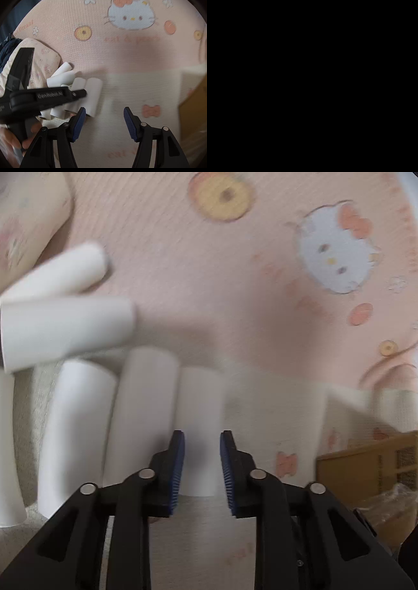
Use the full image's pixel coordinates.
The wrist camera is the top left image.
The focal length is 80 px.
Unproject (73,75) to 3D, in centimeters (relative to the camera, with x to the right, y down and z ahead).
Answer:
(-10.1, -3.1, 26.2)

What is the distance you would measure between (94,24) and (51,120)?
363 mm

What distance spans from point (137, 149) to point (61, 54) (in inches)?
17.20

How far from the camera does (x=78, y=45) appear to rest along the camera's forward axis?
281 mm

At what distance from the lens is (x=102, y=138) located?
6.22 inches

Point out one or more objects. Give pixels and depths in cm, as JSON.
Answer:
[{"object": "blanket", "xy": [130, 90], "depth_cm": 22.1}]

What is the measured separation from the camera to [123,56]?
282 mm

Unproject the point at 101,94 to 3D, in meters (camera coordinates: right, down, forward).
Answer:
(-0.004, 0.031, 0.230)

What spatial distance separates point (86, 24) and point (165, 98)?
1.183 ft

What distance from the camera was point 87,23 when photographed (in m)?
0.230

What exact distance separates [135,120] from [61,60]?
37.0 centimetres

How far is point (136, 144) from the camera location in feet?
0.437

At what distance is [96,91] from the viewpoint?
0.210 meters

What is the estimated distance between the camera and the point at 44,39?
0.896 ft

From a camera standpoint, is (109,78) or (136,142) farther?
(109,78)

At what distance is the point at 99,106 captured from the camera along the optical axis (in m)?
0.210

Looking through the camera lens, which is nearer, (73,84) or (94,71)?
(73,84)

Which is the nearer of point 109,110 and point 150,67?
point 109,110
